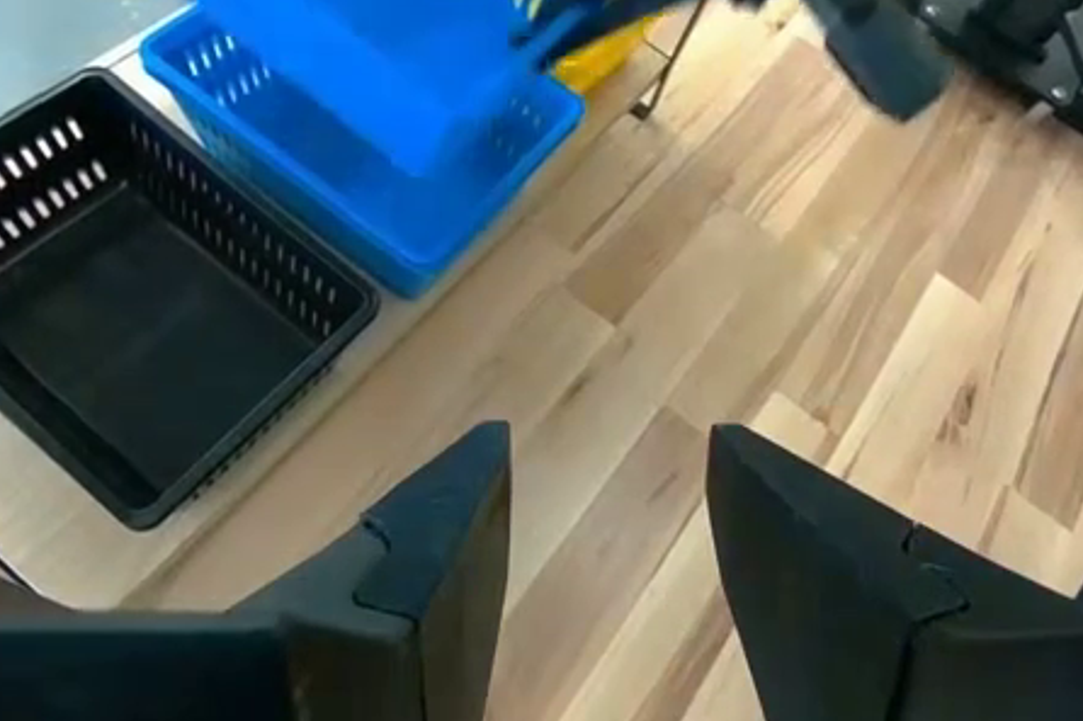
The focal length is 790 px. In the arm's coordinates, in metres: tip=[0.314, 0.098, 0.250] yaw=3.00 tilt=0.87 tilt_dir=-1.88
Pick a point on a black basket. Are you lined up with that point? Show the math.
Black basket: pixel (122, 294)
Going straight down, the gripper lands at: (456, 662)
Error right in the image ≈ -0.163 m
Error up in the image ≈ 0.147 m
Image right, in the arm's axes = (cos(yaw), sin(yaw)) = (cos(3.00), sin(3.00)) = (-0.990, 0.141)
Image up, in the arm's axes = (-sin(yaw), cos(yaw)) = (-0.141, -0.990)
Move = error right · image right + error up · image up = -0.163 · (-0.990, 0.141) + 0.147 · (-0.141, -0.990) = (0.141, -0.169) m
New position = tip + move = (0.314, 0.098) + (0.141, -0.169) = (0.455, -0.071) m
Distance to move = √(0.141² + (-0.169)²) = 0.220 m
Lined up (within 0.02 m)? 0.220 ≥ 0.02, so no
